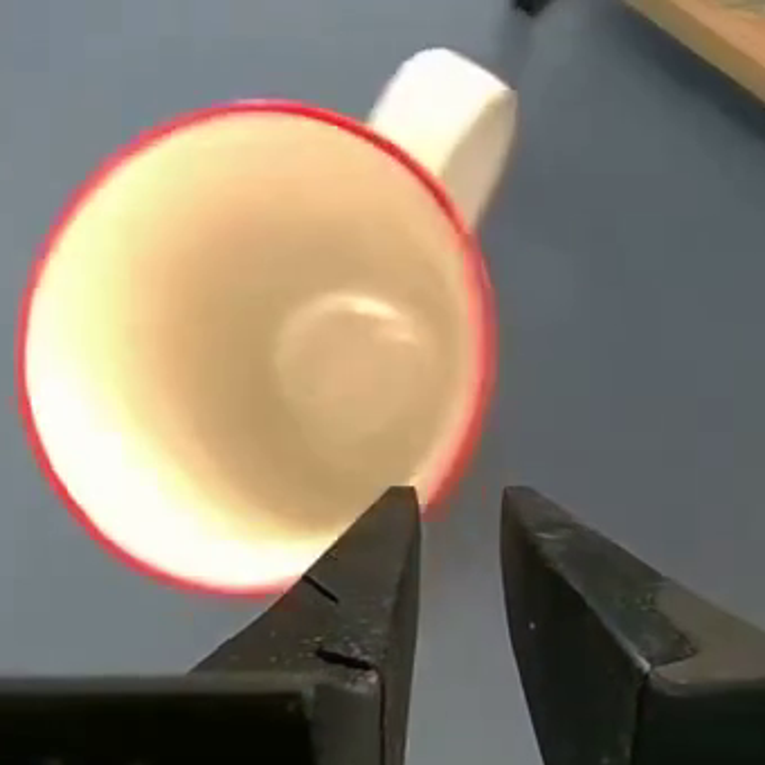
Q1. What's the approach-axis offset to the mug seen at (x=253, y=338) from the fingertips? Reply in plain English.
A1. The mug seen at (x=253, y=338) lies ahead of the gripper tips, along the gripper axis, by 7.5 centimetres.

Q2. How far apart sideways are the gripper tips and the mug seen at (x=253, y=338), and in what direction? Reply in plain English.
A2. Measured left/right from the fingertips, the mug seen at (x=253, y=338) sits 4.7 centimetres to the left.

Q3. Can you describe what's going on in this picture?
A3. A gripper with two pointed jaws is poised over the rim of an empty mug, seen from above on a plain grey-blue surface. The mug's handle points toward the top right, and bright light falls on the left side of its interior. Part of a wooden-looking object shows in the top right corner, with a small dark item near the top edge.

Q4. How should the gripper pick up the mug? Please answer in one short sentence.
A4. Put one jaw inside the mug and the other outside, then close gently on its wall.

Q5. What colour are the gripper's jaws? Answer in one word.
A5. Black

